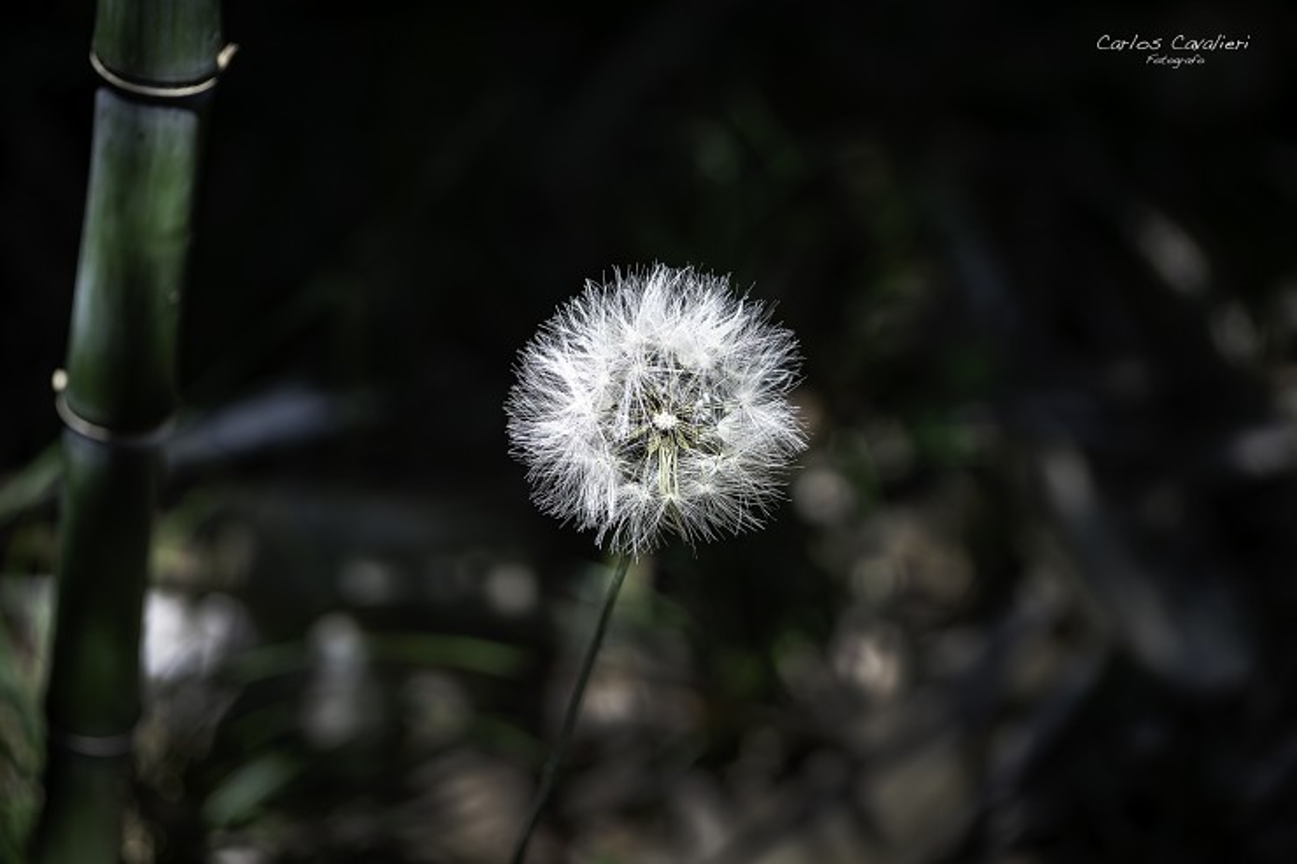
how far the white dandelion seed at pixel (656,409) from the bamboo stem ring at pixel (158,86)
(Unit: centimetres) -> approx 9.1 centimetres
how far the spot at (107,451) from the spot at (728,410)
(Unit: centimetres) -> approx 10.8 centimetres
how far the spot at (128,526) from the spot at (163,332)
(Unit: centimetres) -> approx 3.6 centimetres
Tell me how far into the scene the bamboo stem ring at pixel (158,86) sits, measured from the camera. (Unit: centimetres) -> About 34.4 centimetres.
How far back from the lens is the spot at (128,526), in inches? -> I'd estimate 14.9 inches.
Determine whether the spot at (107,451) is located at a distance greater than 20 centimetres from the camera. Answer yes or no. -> Yes
